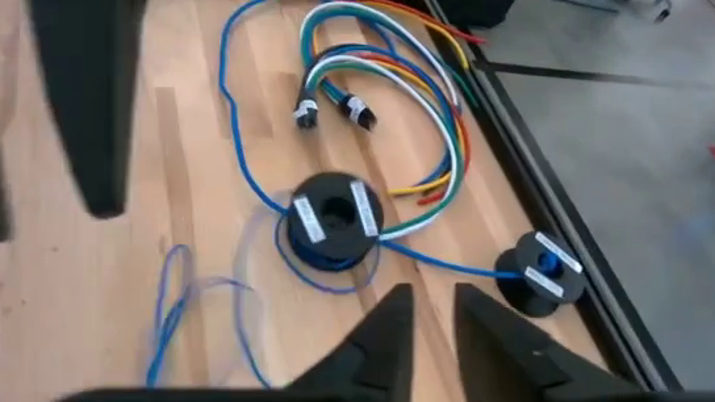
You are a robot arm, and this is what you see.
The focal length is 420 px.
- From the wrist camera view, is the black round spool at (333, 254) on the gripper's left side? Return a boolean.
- True
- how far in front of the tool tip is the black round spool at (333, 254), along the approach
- 171 millimeters.
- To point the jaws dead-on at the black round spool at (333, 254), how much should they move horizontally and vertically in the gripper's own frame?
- Left: 55 millimeters, then down: 66 millimeters.
